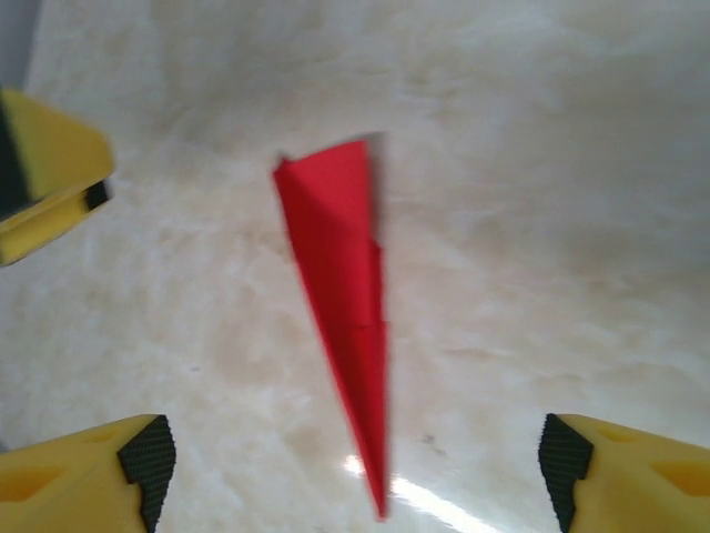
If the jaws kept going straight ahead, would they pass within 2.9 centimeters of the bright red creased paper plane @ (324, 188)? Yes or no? yes
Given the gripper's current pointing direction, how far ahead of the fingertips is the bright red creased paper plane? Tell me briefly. 17.5 centimeters from the fingertips.
